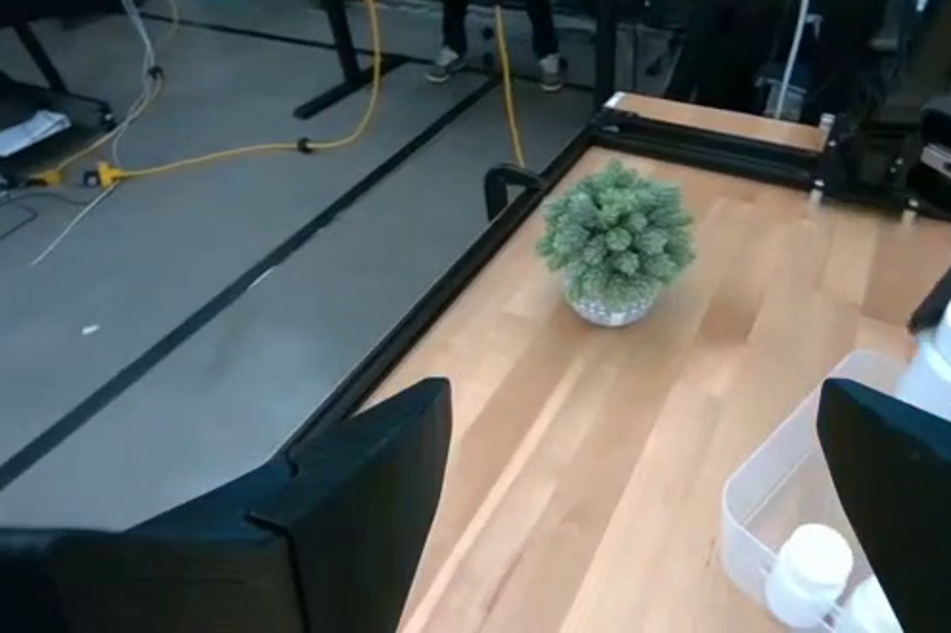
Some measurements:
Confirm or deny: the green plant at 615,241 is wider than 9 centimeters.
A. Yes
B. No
A.
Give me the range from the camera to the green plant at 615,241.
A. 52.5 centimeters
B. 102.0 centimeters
A.
